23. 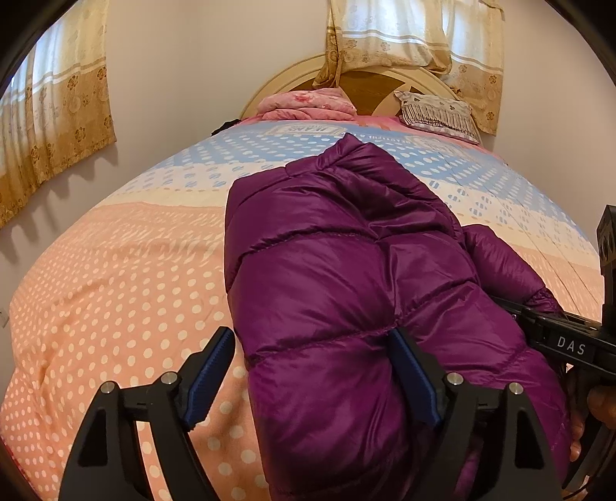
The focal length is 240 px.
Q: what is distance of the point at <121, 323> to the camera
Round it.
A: 18 centimetres
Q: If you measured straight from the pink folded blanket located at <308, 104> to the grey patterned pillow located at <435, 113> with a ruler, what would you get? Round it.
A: 83 centimetres
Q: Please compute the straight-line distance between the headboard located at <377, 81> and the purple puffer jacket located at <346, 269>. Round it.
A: 179 centimetres
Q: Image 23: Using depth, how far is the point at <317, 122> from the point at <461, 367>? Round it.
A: 125 centimetres
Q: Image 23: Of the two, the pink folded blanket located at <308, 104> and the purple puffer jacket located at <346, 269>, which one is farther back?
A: The pink folded blanket
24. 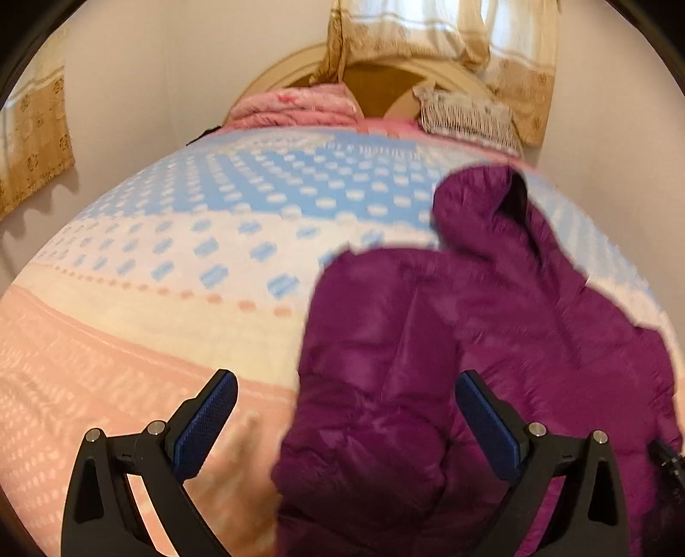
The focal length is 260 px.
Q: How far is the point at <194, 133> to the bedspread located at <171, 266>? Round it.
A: 187 centimetres
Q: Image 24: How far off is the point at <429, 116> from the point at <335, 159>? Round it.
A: 88 centimetres
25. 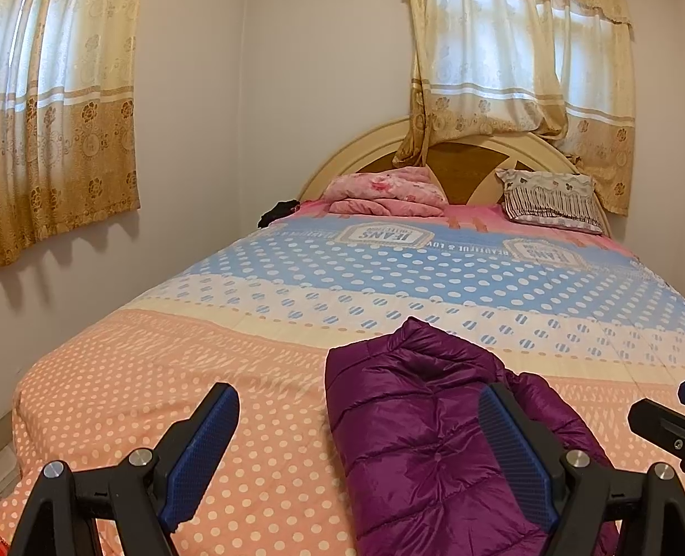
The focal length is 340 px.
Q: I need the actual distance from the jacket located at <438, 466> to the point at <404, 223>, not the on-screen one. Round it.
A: 123 centimetres
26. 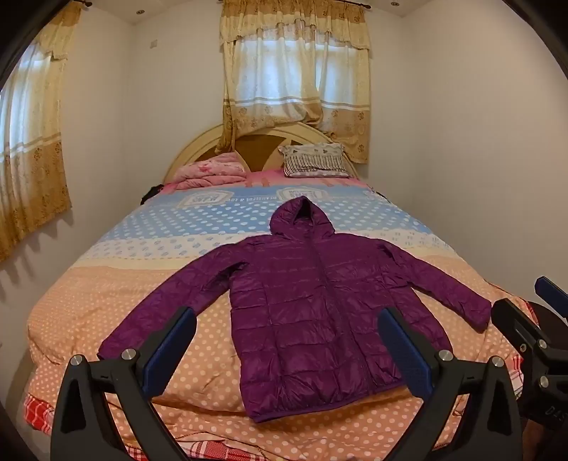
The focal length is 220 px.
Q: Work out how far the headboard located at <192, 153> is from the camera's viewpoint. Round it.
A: 184 centimetres
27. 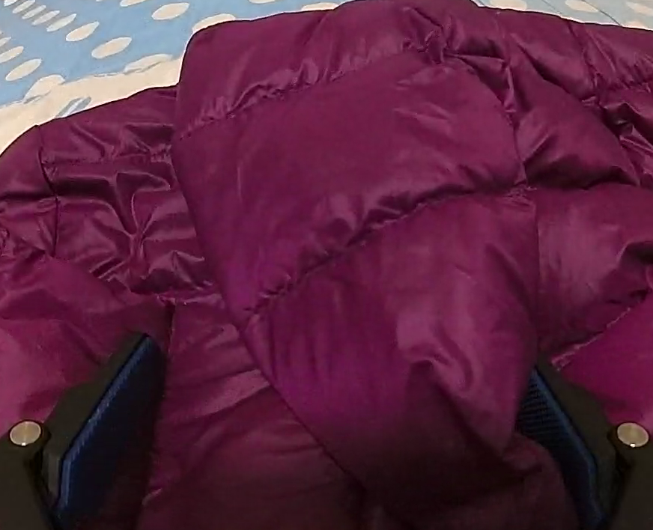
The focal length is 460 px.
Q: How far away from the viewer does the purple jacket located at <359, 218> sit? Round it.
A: 10 centimetres
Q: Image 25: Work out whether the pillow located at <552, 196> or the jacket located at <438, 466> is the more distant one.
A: The pillow
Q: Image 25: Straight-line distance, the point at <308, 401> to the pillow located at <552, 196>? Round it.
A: 165 centimetres
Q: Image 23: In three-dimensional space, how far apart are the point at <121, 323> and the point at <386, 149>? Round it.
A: 76 centimetres
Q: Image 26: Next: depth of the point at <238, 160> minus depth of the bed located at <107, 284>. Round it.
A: 132 centimetres
